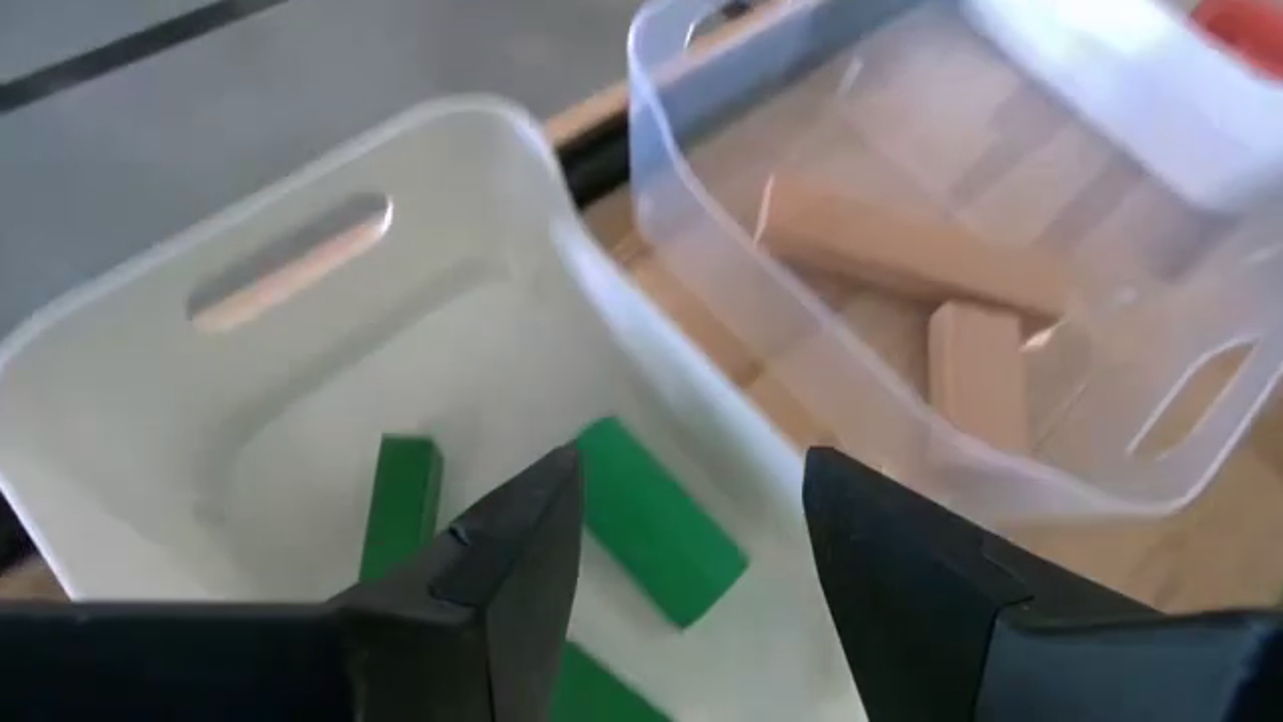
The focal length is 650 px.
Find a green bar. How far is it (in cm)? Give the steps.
Position in the image: (652, 528)
Edge pixels: (579, 450), (719, 599)
Apparent size = sqrt((719 - 579)^2 + (599 - 450)^2) = 204 px
Physical size: about 6.0 cm
Distance from the camera = focal length * physical size / apparent size = 650 * 6.0 / 204 = 19.1 cm
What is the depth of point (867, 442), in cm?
22.1
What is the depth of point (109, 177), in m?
1.08
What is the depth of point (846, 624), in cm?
9.1
